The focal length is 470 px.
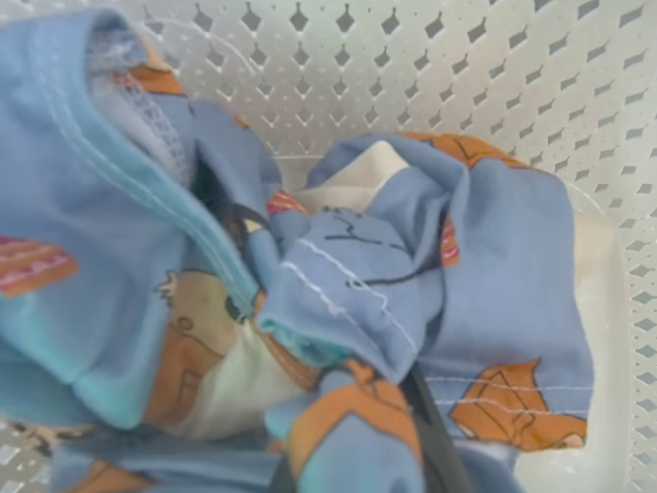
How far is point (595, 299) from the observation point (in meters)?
0.19

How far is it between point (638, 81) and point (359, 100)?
7.6 cm

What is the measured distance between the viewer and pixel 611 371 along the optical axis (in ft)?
0.59

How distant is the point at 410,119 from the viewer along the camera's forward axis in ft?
0.48

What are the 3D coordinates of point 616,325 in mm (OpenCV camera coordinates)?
(117, 32, 180)

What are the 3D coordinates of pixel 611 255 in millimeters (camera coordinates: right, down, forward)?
(114, 3, 180)

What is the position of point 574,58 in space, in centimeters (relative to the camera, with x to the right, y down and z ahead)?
(6.3, -4.8, 11.7)

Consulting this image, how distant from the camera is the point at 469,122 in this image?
14.7cm

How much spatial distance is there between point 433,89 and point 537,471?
15.7 centimetres

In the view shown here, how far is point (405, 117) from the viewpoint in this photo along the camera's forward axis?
5.67 inches

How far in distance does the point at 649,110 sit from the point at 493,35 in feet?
0.18

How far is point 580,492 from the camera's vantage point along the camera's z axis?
178 mm

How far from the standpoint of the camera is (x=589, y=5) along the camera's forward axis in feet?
0.34

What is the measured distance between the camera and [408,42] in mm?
120

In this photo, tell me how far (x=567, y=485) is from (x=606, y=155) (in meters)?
0.13

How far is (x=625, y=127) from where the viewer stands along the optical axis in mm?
136
